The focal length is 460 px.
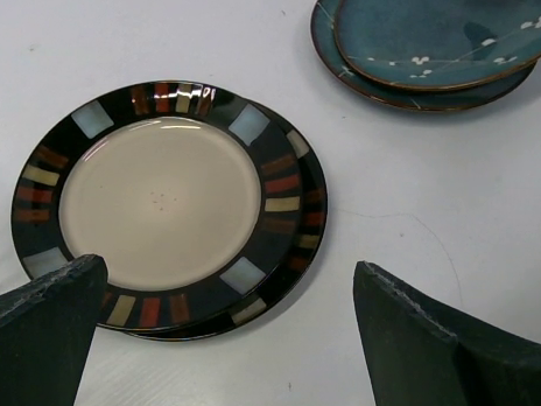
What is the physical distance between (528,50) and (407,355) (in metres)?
0.367

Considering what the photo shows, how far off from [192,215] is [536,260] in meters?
0.265

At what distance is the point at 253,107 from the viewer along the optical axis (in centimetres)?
39.2

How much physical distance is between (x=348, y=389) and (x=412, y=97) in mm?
249

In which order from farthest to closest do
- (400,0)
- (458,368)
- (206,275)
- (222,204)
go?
(400,0)
(222,204)
(206,275)
(458,368)

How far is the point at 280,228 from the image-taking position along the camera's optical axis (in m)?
0.340

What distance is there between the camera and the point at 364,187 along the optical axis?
15.34 inches

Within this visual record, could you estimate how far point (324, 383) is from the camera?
1.020ft

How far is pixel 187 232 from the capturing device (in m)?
0.352

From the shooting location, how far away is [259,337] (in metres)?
0.327

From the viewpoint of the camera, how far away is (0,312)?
92 mm

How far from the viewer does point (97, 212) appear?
0.355 meters

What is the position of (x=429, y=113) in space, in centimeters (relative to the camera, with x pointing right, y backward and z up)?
(14.5, -42.8, 8.1)

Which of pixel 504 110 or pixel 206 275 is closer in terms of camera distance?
pixel 206 275

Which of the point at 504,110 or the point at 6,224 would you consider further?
the point at 504,110

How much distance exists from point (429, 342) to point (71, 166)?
344mm

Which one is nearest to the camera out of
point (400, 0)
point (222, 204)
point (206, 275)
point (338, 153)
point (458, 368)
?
point (458, 368)

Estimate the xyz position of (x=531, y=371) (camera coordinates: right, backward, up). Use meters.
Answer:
(0.034, -0.061, -0.022)

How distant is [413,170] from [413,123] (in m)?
0.053

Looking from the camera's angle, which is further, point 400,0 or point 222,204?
point 400,0

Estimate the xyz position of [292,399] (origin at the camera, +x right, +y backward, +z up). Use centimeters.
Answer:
(1.4, -30.6, -13.3)

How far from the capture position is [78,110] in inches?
15.04

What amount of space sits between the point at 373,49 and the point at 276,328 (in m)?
0.280
